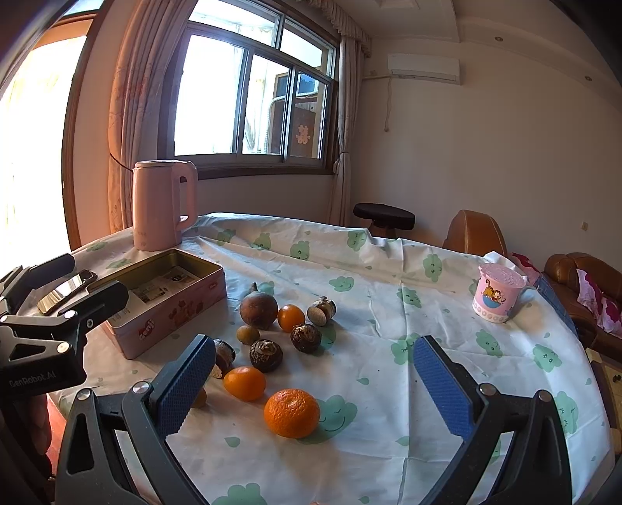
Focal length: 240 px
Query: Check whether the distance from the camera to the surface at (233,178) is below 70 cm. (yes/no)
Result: No
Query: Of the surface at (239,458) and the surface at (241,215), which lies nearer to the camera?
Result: surface at (239,458)
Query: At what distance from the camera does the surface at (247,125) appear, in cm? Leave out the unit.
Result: 148.4
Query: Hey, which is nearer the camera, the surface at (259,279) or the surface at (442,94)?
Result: surface at (259,279)
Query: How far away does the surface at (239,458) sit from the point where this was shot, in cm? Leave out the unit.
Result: 14.2
